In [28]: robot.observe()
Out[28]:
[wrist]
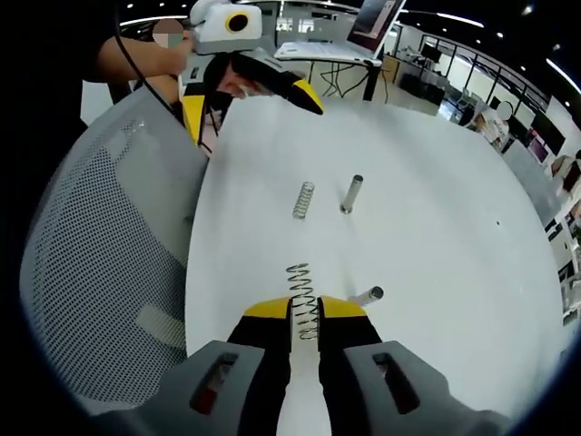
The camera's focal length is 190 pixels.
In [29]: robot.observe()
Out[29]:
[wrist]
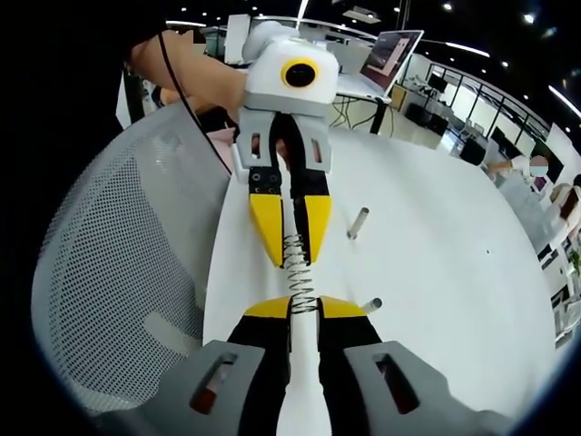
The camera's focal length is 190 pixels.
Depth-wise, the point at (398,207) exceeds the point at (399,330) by 158 mm.
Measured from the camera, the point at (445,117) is 3447 mm away.
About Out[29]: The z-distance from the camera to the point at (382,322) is 198 mm.
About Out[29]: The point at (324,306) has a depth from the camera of 93 mm.
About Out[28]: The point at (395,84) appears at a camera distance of 3447 mm.
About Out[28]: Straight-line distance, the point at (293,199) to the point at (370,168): 150 mm.
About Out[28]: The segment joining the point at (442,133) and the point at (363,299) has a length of 636 mm.
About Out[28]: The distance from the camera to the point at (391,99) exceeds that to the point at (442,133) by 2334 mm.
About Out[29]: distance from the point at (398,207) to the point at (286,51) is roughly 339 mm
